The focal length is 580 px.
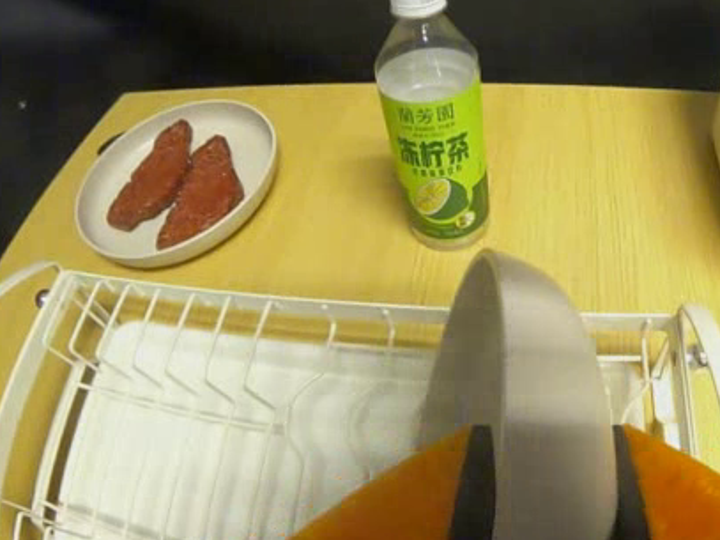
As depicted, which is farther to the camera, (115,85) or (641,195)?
(115,85)

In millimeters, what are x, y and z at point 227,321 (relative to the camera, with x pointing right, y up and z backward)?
(-93, -41, -393)

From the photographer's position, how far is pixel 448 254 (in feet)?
1.300

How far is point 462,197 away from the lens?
0.358m

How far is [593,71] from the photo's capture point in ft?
1.701

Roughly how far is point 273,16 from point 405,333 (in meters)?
0.405

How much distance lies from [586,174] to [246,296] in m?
0.272

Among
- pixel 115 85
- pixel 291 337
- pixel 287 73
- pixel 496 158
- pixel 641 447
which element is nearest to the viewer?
pixel 641 447

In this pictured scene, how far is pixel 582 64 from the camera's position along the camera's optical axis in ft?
1.687

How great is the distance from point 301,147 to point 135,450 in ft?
1.031

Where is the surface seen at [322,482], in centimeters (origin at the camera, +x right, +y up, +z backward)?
(-2.9, -13.5, -30.8)

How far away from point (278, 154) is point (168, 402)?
25.7 centimetres

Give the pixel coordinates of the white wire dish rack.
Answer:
[186, 411]

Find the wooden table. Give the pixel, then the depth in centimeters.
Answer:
(630, 183), 39.4 centimeters

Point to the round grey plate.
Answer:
(515,376)

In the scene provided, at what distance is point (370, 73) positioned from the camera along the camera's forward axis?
580mm

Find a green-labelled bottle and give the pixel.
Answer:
(430, 114)

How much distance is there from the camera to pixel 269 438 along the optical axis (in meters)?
0.333

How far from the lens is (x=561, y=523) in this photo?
3.80 inches

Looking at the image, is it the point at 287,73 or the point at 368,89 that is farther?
the point at 287,73

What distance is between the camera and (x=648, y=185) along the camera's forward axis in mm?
389
